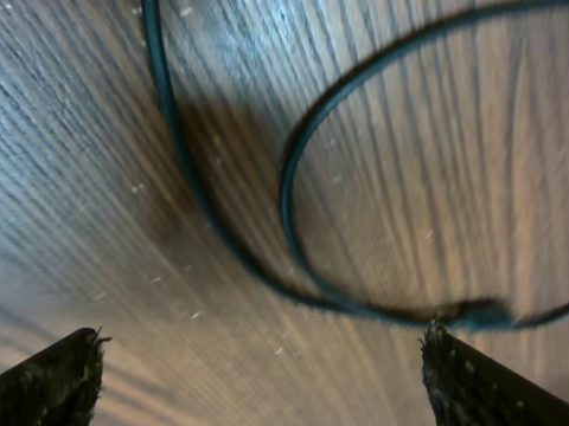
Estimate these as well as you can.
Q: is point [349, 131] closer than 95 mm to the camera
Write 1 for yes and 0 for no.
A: 0
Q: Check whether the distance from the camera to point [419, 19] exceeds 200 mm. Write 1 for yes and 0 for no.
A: 0
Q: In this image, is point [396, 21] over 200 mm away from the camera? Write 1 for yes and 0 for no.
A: 0
